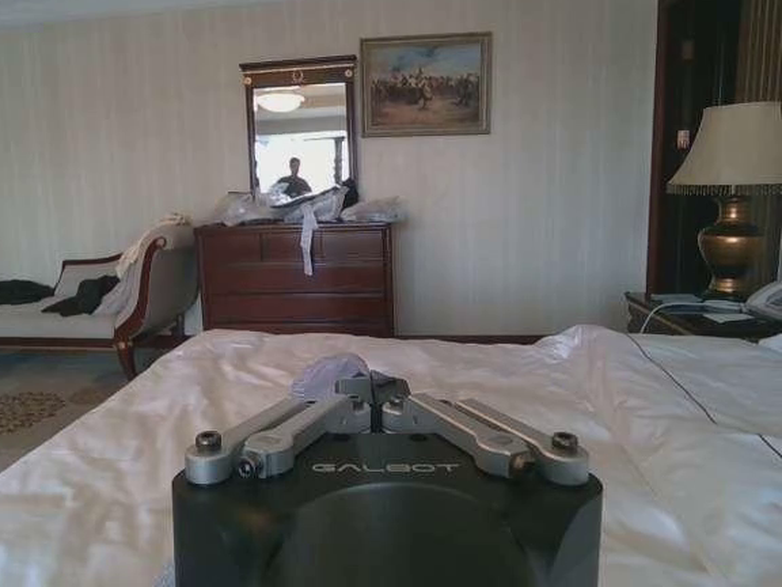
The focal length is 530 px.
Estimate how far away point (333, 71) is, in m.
3.378
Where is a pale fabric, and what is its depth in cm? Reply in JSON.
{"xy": [78, 512], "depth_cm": 75.1}
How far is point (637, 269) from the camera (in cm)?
334.3
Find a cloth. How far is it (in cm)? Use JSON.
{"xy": [14, 291], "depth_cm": 370.5}
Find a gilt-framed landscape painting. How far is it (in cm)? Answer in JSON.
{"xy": [426, 80], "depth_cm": 335.1}
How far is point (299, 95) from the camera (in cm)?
343.5
